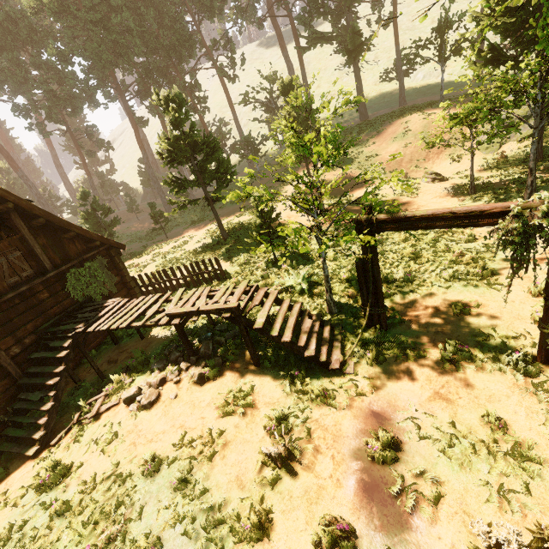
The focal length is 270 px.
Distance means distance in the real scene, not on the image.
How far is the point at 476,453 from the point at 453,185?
1752 cm

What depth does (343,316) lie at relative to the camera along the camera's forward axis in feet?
28.2

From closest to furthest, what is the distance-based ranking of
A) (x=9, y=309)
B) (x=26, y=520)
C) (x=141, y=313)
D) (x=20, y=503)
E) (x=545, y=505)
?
(x=545, y=505) < (x=26, y=520) < (x=20, y=503) < (x=141, y=313) < (x=9, y=309)

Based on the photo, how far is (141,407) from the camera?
7324 millimetres

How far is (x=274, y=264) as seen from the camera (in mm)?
13500

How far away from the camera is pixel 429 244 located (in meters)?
11.8

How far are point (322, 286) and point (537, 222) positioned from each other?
6422mm

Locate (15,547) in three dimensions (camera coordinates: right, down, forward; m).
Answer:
(-4.96, 5.22, 5.24)

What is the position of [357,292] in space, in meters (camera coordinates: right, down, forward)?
(2.84, 0.60, 9.42)

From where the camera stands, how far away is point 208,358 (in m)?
8.28

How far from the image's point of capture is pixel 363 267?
7.28 meters

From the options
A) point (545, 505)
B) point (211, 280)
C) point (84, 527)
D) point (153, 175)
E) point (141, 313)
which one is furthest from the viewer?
point (153, 175)

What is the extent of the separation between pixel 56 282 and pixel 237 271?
24.3 ft

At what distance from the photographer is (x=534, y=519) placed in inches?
154

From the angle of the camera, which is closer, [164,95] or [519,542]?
[519,542]

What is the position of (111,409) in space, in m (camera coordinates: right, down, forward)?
(-4.67, 3.86, 7.84)

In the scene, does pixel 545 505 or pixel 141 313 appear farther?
pixel 141 313

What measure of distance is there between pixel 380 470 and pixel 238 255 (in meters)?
12.2

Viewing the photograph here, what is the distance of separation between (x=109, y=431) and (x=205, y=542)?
4.03 meters

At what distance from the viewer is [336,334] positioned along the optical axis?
796 cm

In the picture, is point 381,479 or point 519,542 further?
point 381,479

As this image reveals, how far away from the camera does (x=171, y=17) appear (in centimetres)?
2864

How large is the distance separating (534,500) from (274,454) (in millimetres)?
4129
